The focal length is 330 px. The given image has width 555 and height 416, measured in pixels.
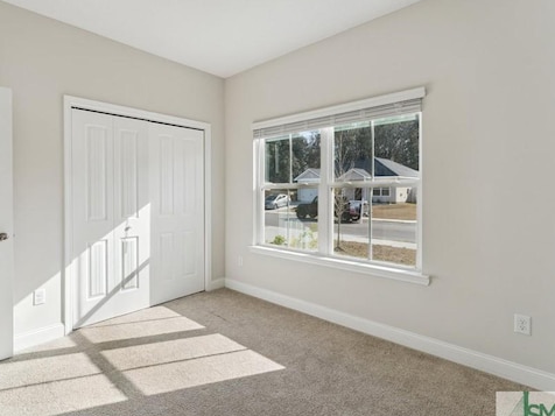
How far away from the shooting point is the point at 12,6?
2.35 m

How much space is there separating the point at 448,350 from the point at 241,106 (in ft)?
10.5

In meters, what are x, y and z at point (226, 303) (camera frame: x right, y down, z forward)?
(-0.59, 1.07, 3.71)

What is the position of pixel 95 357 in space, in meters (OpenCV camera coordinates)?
(-1.42, 1.15, 2.44)

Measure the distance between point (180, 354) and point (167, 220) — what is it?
159cm

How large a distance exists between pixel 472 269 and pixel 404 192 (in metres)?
0.76

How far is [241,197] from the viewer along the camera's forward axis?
4089 millimetres

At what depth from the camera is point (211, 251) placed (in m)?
4.18

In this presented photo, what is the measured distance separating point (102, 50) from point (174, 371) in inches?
115

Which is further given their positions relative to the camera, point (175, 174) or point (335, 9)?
point (175, 174)

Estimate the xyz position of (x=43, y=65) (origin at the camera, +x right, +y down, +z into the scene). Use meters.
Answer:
(-2.02, -1.22, 2.56)

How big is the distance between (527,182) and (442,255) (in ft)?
2.43

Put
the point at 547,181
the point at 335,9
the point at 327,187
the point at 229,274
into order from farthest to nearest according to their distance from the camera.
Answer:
1. the point at 229,274
2. the point at 327,187
3. the point at 335,9
4. the point at 547,181

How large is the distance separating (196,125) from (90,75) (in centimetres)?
130

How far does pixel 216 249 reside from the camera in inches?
167

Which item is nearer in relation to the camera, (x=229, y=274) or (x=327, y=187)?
(x=327, y=187)

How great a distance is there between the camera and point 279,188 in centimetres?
380

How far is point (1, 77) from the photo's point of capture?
2318 mm

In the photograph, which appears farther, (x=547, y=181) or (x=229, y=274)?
(x=229, y=274)

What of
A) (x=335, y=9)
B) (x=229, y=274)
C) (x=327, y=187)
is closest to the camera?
(x=335, y=9)

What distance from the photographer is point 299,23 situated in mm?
2904

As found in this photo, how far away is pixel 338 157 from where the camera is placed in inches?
130

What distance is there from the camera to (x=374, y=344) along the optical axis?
9.47 ft
